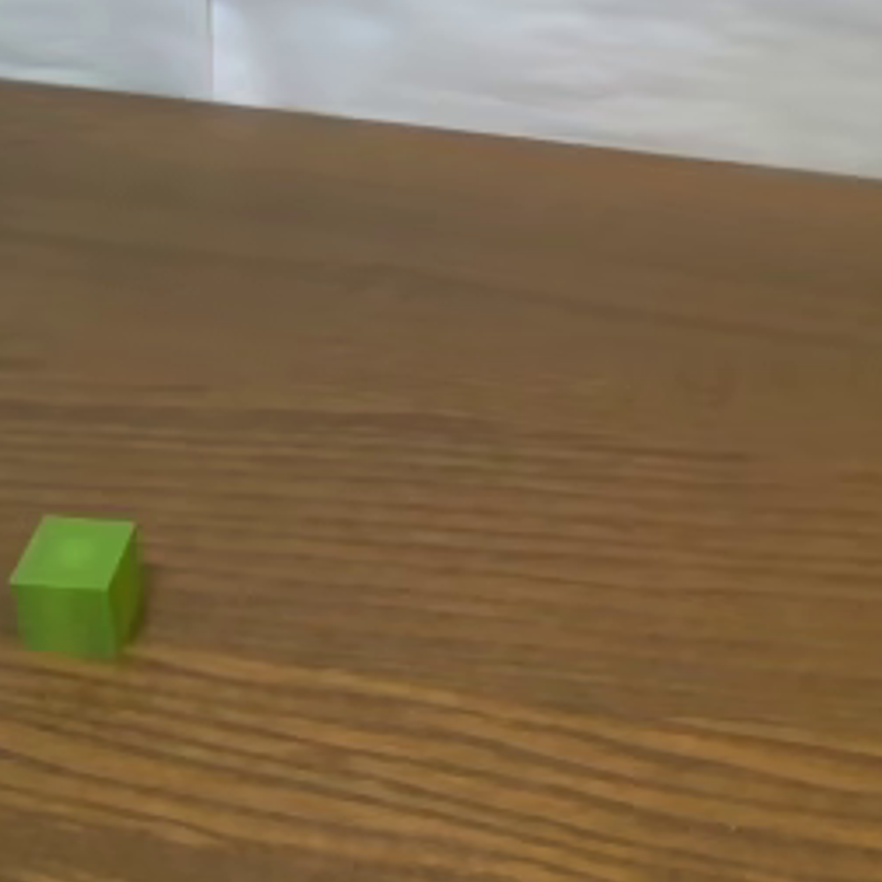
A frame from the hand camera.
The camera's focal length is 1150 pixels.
Question: Quick check: width of the green cube? Give it in cm.
Answer: 3.3

